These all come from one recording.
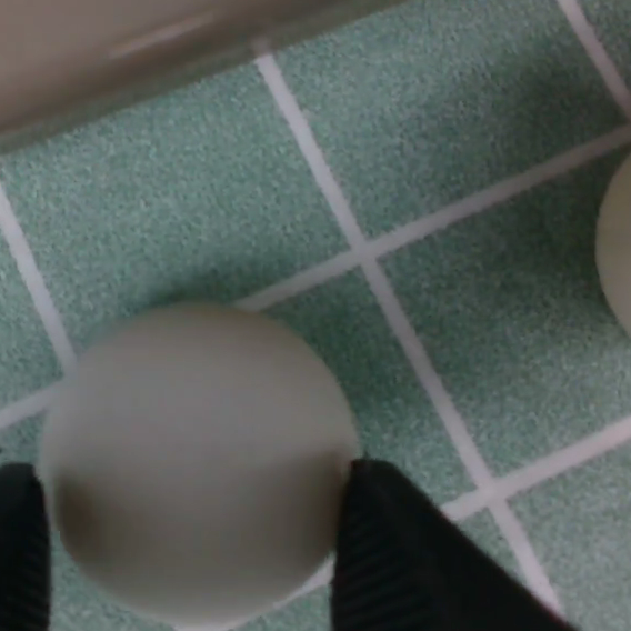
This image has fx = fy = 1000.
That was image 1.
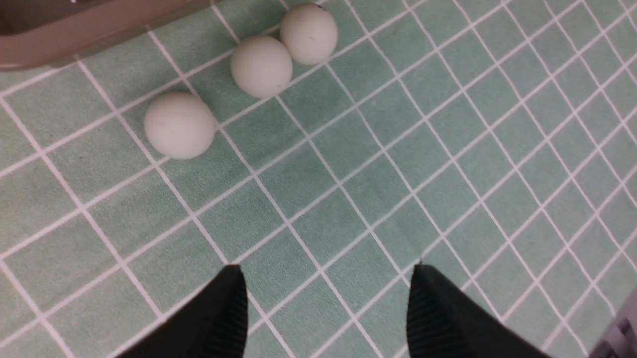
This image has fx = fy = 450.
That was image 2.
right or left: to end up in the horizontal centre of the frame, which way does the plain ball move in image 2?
Right.

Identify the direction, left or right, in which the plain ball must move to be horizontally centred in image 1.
Right.

